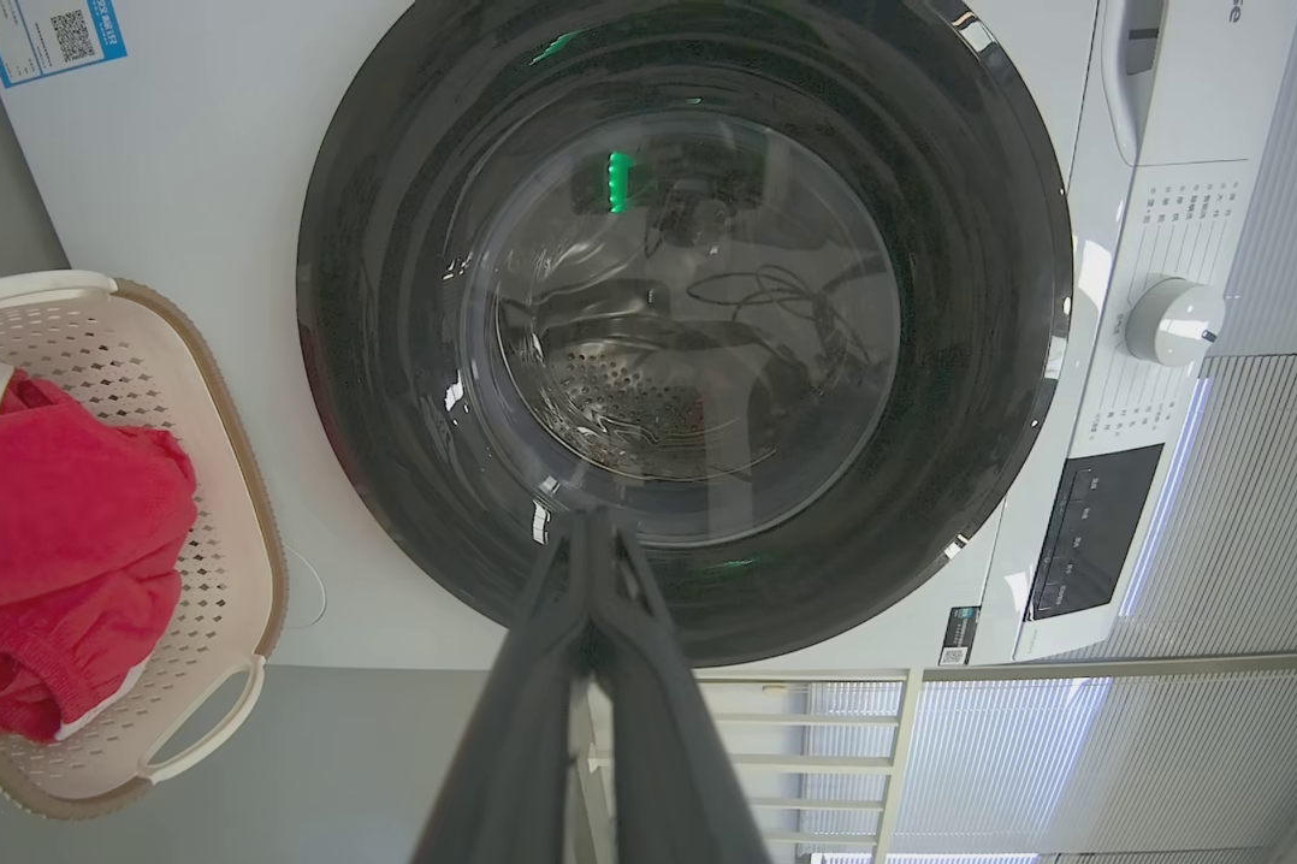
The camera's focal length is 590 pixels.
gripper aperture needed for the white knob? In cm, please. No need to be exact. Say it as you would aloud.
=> five centimetres
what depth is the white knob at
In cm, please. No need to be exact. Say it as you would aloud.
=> thirty-two centimetres
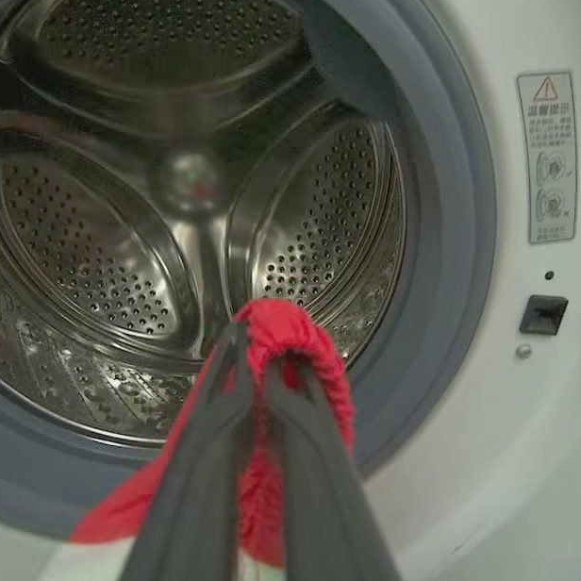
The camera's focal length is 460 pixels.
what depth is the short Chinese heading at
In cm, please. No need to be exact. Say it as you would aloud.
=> twenty centimetres
